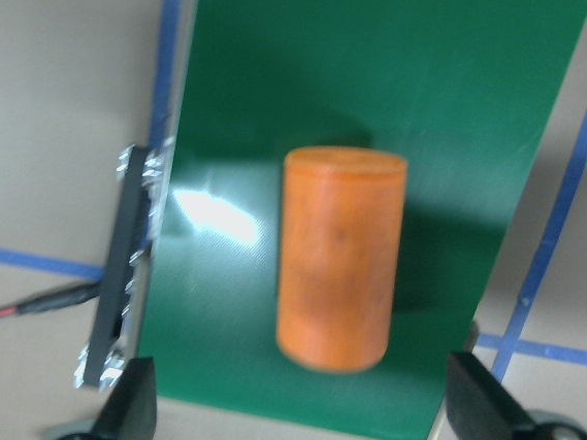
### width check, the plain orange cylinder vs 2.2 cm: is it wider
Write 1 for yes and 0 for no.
1

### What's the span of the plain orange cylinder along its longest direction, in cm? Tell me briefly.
About 9.1 cm, I think.

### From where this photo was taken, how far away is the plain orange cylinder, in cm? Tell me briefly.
Roughly 18.1 cm from the viewpoint.

